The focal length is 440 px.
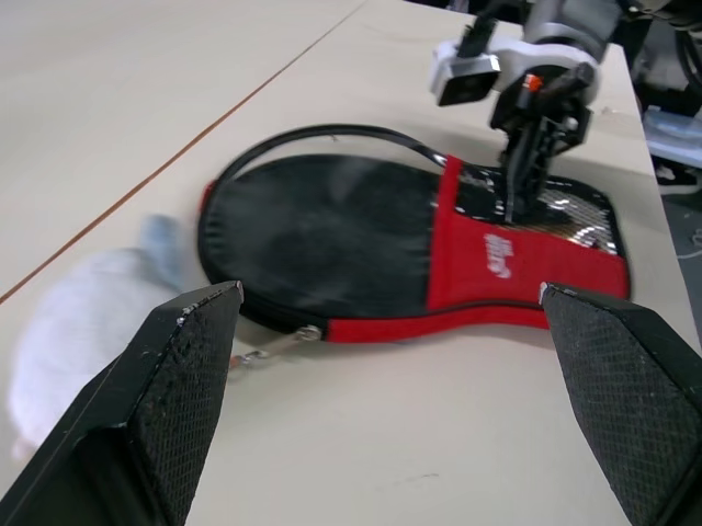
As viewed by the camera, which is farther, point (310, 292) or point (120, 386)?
point (310, 292)

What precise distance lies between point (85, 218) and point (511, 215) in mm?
290

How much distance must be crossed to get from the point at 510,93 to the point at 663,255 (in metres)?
0.164

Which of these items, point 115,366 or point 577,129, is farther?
point 577,129

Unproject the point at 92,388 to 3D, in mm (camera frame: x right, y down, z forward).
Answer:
(-37, 18, 61)

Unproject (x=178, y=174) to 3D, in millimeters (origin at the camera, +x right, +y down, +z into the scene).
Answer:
(-130, -68, 325)

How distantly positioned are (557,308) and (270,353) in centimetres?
16.6

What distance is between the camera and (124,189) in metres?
0.310

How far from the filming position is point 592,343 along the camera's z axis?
8.1 cm

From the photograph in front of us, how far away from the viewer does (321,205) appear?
30.5 centimetres

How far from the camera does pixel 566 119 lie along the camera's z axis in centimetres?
29.2

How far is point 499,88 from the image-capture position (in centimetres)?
31.0

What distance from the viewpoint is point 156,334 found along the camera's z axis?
0.226 ft

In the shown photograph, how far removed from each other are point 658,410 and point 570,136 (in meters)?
0.278

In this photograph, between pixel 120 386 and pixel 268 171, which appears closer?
pixel 120 386

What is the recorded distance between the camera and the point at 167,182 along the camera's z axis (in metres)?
0.318

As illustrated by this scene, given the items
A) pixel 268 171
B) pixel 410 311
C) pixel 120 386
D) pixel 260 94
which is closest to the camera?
pixel 120 386

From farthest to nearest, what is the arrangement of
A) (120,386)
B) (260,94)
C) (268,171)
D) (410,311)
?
(260,94) → (268,171) → (410,311) → (120,386)

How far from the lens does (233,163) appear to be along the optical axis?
33.0 cm

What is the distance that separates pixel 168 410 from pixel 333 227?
233 mm

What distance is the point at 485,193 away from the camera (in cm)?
32.2

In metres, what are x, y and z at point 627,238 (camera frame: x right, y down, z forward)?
(0.210, -0.020, 0.326)

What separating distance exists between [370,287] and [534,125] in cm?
16.0
